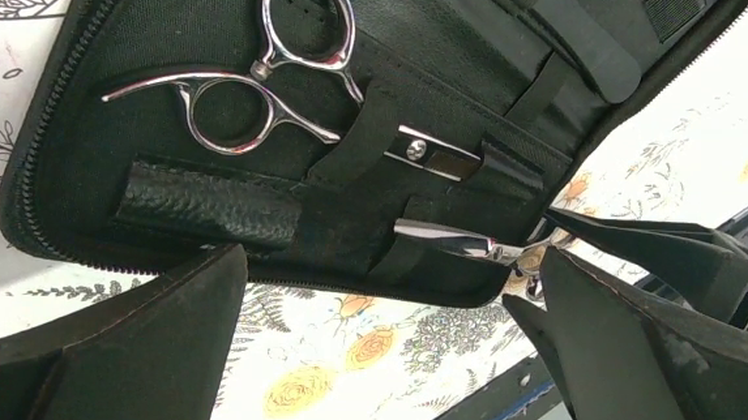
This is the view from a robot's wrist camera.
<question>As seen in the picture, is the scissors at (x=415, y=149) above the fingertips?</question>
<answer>Yes.</answer>
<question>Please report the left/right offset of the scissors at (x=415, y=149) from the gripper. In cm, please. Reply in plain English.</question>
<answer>It's 0.7 cm to the right.</answer>
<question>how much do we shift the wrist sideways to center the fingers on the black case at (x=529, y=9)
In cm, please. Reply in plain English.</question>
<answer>Approximately 4.6 cm to the right.</answer>
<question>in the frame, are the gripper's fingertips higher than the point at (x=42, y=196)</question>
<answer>No.</answer>
